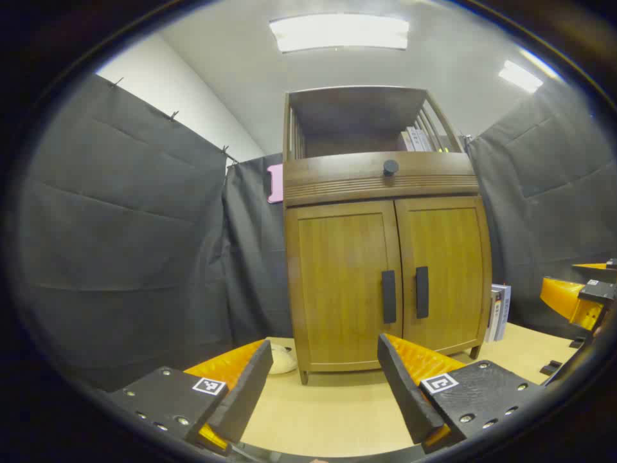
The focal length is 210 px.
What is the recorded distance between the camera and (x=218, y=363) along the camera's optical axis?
8.4 cm

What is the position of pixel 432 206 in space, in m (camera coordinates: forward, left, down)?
(0.311, -0.215, -0.050)

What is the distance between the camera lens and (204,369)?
0.075 m

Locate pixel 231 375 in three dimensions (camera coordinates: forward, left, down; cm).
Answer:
(7.6, 4.1, 8.4)

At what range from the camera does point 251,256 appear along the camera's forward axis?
3.479ft

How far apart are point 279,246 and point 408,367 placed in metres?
1.007

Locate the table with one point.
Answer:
(331, 411)

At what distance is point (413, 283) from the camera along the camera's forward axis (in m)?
0.306

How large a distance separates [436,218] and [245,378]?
361 mm

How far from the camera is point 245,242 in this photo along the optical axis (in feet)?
3.520

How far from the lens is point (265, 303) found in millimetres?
1027

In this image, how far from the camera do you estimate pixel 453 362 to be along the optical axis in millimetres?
65

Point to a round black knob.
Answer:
(390, 167)

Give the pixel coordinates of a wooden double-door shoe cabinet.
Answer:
(385,283)

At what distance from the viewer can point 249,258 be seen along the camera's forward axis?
106.0 centimetres
